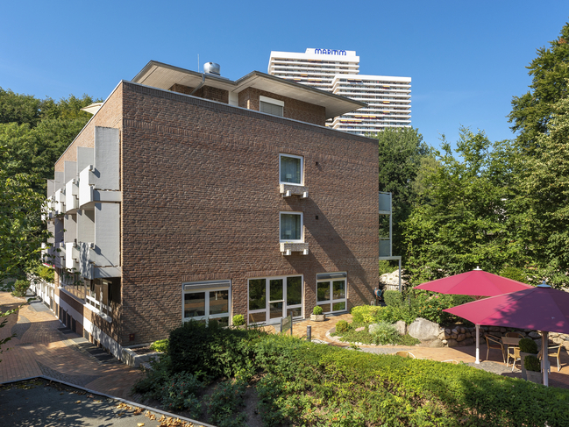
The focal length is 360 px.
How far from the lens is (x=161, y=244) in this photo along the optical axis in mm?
13393

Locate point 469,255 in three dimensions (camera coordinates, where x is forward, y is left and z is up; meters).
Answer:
(20.87, -10.76, -2.44)

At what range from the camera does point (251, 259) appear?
1564 cm

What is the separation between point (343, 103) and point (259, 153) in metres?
7.17

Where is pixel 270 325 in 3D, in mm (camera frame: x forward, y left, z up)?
(16037, 609, -4941)

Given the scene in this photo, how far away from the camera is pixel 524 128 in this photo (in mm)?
25411

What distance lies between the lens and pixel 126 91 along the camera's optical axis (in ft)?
42.2

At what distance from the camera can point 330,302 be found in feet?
60.6

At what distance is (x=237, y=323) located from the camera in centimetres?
1240

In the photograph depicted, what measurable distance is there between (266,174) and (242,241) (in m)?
3.24

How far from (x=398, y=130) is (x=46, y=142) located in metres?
36.5

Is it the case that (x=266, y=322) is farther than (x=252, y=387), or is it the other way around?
(x=266, y=322)

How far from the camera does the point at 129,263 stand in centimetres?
1269

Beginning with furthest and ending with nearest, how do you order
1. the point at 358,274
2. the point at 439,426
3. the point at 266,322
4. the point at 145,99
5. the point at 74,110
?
the point at 74,110, the point at 358,274, the point at 266,322, the point at 145,99, the point at 439,426

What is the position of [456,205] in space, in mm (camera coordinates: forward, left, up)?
(22881, -10951, 504)

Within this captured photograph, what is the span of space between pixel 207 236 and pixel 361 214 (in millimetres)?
9090

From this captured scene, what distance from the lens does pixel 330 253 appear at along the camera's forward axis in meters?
18.4

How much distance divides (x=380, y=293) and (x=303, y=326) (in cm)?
657

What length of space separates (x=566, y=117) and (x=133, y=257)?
1925 cm

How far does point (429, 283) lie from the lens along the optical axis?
475 inches

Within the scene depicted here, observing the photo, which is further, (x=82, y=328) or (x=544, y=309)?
(x=82, y=328)

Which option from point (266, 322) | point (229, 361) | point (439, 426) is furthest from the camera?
point (266, 322)

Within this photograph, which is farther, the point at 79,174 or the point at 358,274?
the point at 358,274
